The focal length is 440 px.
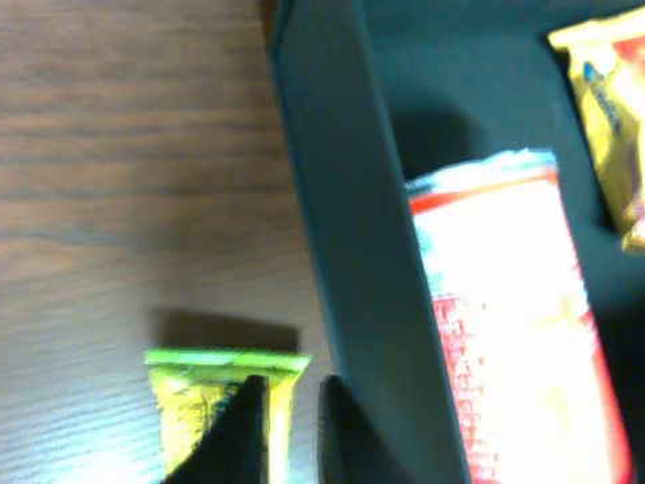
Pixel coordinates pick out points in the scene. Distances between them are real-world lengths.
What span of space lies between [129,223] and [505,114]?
0.177 m

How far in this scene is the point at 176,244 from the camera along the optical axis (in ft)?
0.557

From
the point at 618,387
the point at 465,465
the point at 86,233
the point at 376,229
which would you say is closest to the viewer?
the point at 465,465

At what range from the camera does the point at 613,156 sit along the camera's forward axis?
0.201 m

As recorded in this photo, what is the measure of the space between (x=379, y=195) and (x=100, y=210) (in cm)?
11.2

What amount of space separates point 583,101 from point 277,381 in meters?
0.184

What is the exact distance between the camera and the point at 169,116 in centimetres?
17.4

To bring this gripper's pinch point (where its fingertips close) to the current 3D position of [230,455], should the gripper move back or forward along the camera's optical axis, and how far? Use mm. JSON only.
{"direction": "back", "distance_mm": 35}

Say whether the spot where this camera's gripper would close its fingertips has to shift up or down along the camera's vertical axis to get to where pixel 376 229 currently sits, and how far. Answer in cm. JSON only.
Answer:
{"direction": "up", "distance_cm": 3.7}

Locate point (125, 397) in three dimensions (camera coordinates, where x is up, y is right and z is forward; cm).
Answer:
(-5.9, -7.4, 15.9)

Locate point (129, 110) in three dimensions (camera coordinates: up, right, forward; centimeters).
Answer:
(5.3, -7.8, 17.0)

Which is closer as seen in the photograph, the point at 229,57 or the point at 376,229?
the point at 376,229

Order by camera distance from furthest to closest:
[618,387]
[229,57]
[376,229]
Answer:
1. [618,387]
2. [229,57]
3. [376,229]

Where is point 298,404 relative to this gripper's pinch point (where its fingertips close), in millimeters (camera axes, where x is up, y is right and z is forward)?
(-32, -2, 81)

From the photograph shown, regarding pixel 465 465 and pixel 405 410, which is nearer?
pixel 465 465

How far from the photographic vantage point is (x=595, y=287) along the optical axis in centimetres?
21.5

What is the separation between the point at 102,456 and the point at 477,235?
0.152 meters

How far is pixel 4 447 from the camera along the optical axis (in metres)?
0.147

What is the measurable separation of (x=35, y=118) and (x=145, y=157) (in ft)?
0.144

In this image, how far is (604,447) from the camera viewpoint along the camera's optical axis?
128 millimetres

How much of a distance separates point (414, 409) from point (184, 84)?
149 millimetres

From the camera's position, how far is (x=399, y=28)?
0.191 m

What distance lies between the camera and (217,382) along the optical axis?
152 millimetres

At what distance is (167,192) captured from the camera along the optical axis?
0.561 ft

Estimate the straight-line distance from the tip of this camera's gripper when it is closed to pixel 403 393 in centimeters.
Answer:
4.2

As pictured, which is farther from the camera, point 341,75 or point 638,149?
point 638,149

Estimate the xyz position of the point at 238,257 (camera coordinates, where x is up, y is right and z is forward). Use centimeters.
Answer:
(-0.6, -3.4, 17.6)
